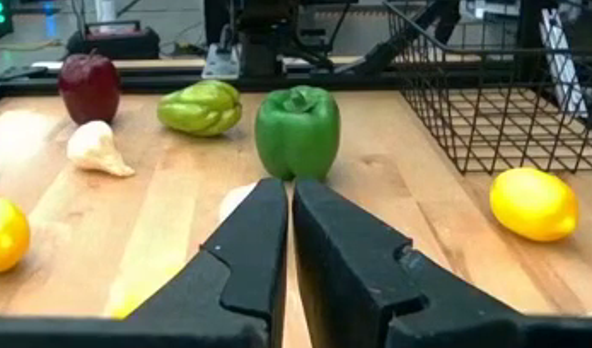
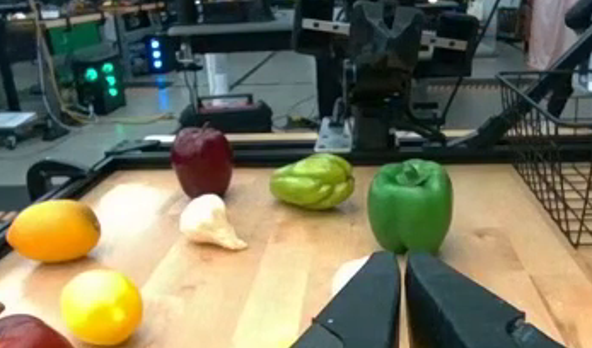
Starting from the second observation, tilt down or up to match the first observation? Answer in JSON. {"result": "down"}
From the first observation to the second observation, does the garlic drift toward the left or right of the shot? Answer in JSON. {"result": "right"}
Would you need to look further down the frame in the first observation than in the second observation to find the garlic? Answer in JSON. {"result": "no"}
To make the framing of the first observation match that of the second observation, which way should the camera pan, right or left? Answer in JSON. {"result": "left"}
